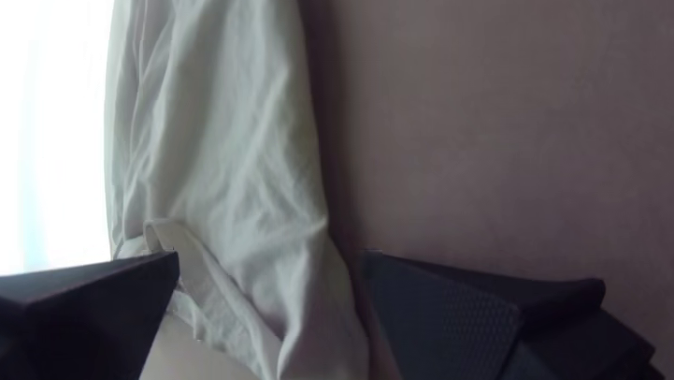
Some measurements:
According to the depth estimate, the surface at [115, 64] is 36.6 cm from the camera.
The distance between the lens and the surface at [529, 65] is 8.6 cm.
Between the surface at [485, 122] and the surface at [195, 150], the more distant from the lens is the surface at [195, 150].
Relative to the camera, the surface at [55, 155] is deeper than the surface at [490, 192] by 33.4 cm.
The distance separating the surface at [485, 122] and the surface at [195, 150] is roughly 18.6 cm.
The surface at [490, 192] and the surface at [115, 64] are 49.4 cm apart.
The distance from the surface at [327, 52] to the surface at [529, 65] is 8.6 cm.
